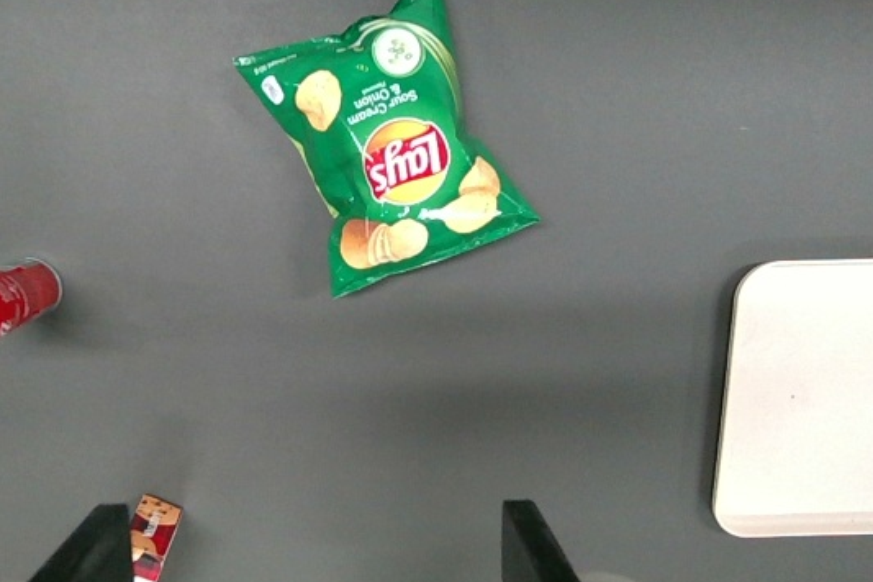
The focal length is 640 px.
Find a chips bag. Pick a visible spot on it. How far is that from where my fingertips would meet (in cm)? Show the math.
Where the fingertips would meet: at (311, 504), depth ≈ 16.3 cm
Chips bag: at (362, 99), depth ≈ 47.8 cm
Ahead = object depth − fingertip depth = 47.8 − 16.3 = 31.5 cm
Right of the fingertips ≈ 1.5 cm
Down from the fingertips ≈ -20.4 cm
Total distance = √(ahead² + right² + down²) = √(31.5² + 1.5² + (-20.4)²) = 37.6 cm
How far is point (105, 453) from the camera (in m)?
0.596
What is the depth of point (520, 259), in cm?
56.3
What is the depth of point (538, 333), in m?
0.579
